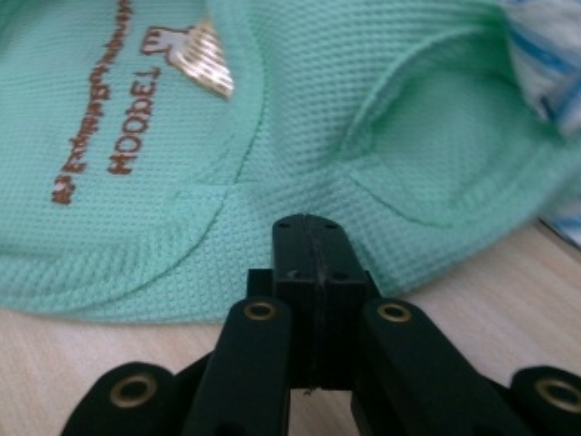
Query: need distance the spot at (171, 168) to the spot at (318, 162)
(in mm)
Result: about 52mm
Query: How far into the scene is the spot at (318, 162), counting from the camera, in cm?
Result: about 9.9cm
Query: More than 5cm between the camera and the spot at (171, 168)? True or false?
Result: true
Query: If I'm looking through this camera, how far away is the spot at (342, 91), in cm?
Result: about 9.5cm
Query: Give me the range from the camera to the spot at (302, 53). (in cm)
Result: about 11.3cm
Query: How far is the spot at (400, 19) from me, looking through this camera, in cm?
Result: about 9.0cm
